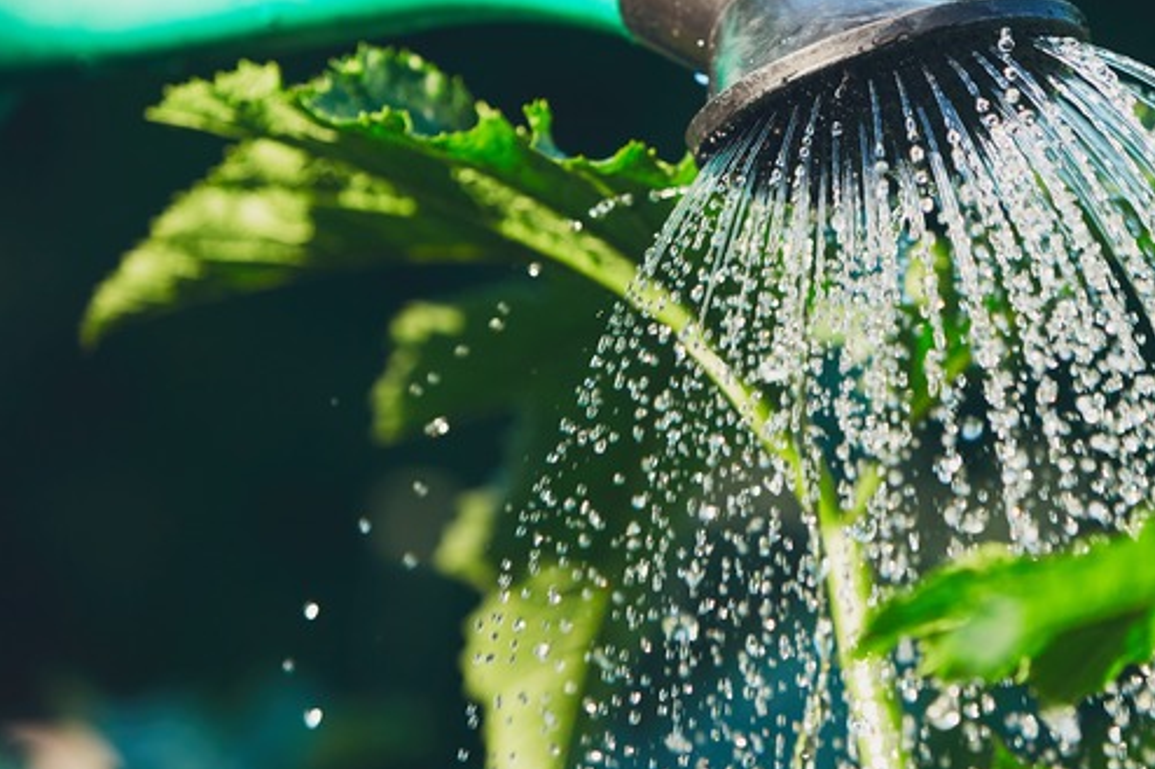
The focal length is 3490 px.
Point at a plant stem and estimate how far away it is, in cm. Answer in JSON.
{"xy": [840, 583], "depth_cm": 81.7}
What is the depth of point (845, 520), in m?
0.839
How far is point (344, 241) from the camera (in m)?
1.007
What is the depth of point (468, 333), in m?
1.075
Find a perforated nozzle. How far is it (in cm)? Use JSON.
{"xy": [789, 17], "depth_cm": 74.5}
